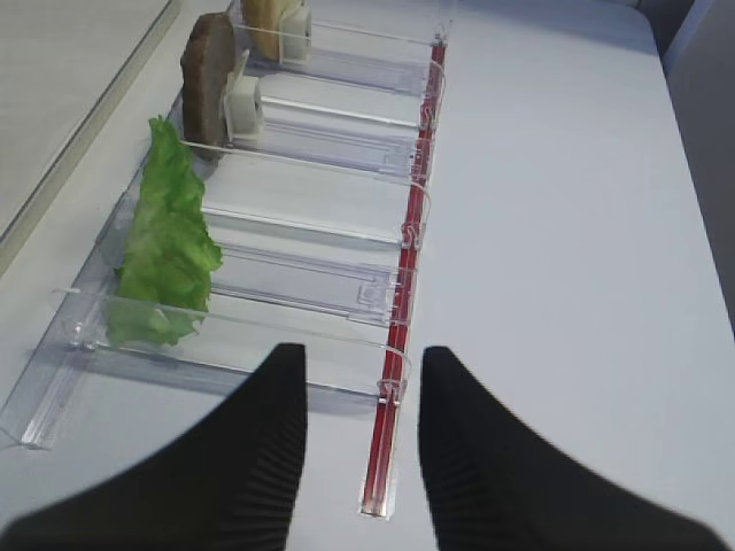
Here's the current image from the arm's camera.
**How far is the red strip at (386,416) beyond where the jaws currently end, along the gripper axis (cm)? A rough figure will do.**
14

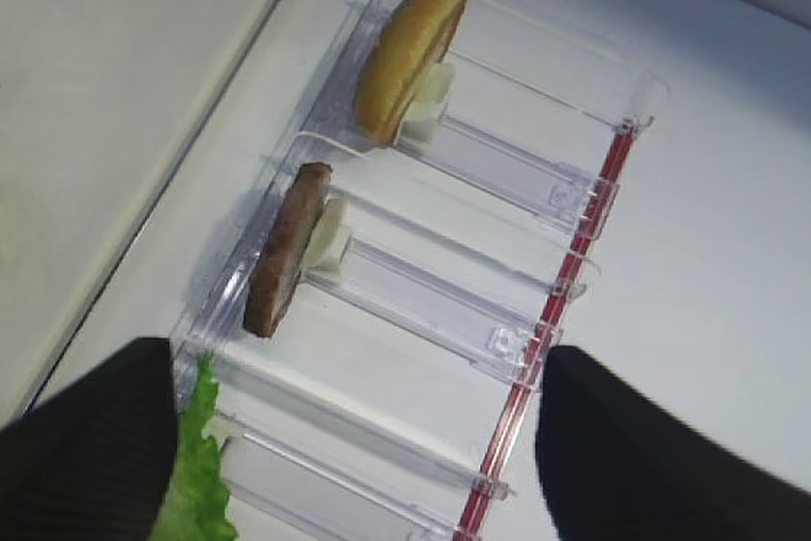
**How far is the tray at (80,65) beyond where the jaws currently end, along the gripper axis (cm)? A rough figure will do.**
33

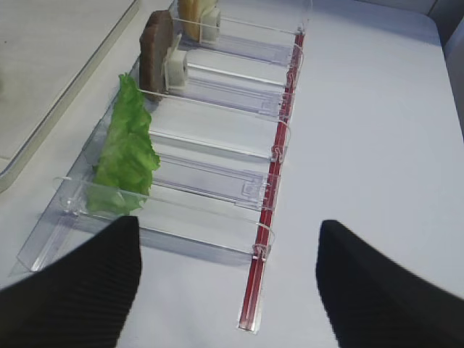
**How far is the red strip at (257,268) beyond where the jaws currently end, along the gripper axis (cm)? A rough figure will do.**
13

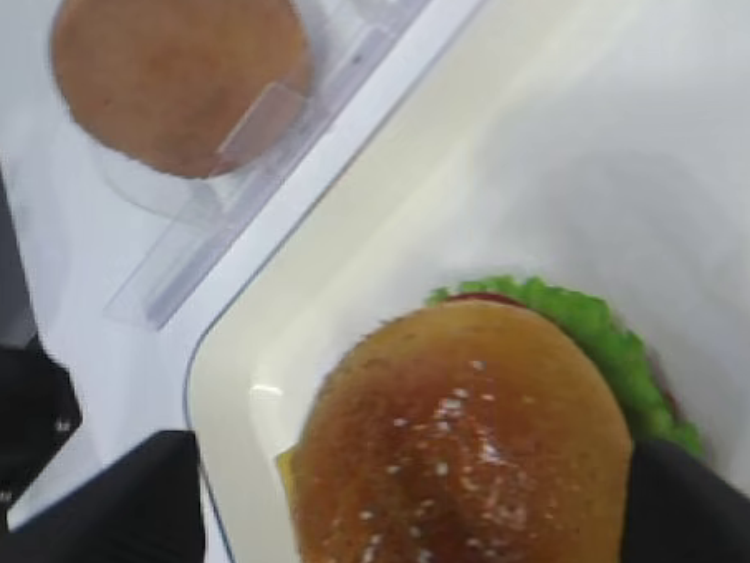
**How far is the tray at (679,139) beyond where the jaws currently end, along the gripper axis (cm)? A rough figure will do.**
13

